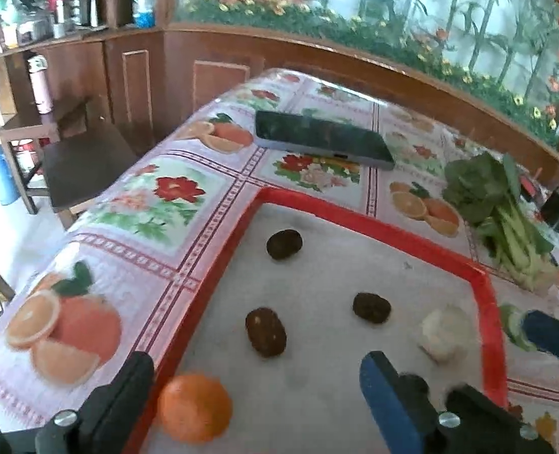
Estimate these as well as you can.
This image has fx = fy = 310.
The spot at pixel (402, 24) — depth?
1) 6443 millimeters 2) 1781 millimeters 3) 937 millimeters 4) 3388 millimeters
3
The spot at pixel (485, 191) — depth?
1) 305 millimeters 2) 615 millimeters
1
The spot at pixel (310, 250) — depth?
1) 30 millimeters 2) 59 millimeters 3) 117 millimeters 4) 229 millimeters
4
